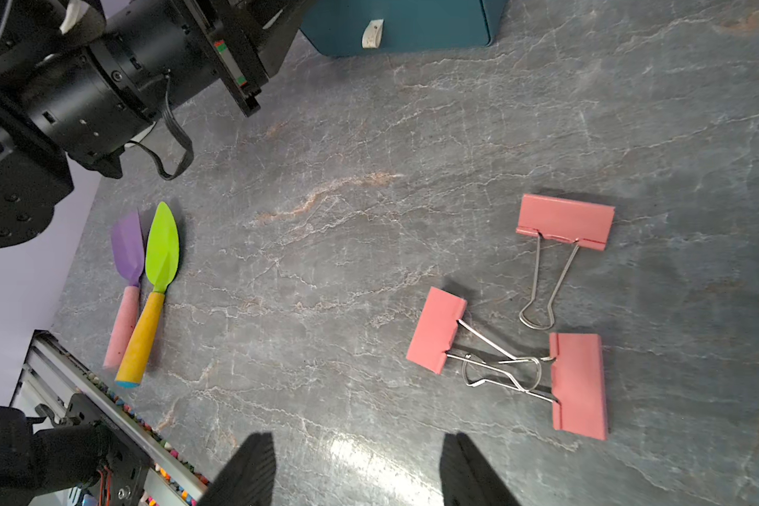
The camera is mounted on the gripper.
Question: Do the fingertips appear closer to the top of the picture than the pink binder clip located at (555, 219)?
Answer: No

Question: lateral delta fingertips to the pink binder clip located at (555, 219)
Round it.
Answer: Right 13 centimeters

